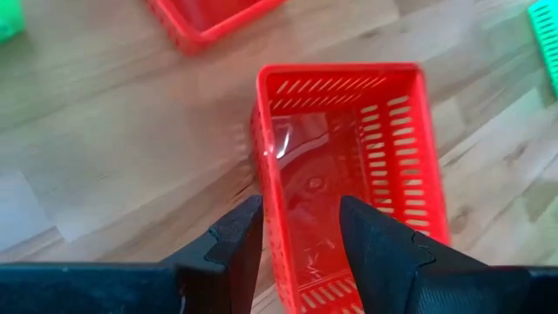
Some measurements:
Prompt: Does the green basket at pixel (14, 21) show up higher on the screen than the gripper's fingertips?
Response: Yes.

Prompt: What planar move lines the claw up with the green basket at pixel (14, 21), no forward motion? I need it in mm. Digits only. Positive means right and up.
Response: [-142, 72]

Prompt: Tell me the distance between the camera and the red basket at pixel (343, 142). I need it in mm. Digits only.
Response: 214

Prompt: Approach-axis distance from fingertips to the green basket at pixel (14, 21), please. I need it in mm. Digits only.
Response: 57

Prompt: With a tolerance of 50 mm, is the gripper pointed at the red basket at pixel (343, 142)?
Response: Yes.

